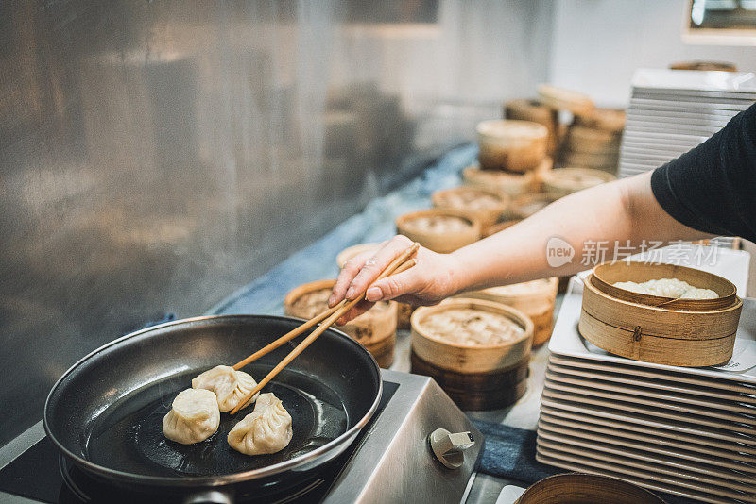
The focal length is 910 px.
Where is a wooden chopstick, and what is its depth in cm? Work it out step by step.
Pixel: (325, 324)
Endpoints: (231, 412), (418, 246)
Size in pixels = √((418 − 231)² + (412 − 246)²) = 250 px
Physical size ≈ 23.8 cm
Distance = focal length × physical size / size in pixels = 910 × 23.8 / 250 = 86.6 cm
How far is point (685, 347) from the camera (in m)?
0.868
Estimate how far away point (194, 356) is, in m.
0.896
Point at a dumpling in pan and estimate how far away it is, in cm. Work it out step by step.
Pixel: (227, 386)
Endpoints: (194, 378), (259, 394)
Size in pixels = √((259 − 194)² + (394 − 378)²) = 67 px
Physical size ≈ 6.2 cm
Distance = focal length × physical size / size in pixels = 910 × 6.2 / 67 = 84.2 cm
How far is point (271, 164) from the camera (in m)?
1.295
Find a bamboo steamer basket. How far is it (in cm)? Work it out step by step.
Pixel: (660, 316)
Endpoints: (582, 305), (735, 329)
Size in pixels = √((735 − 582)² + (329 − 305)²) = 155 px
Physical size ≈ 15.0 cm
Distance = focal length × physical size / size in pixels = 910 × 15.0 / 155 = 88.1 cm
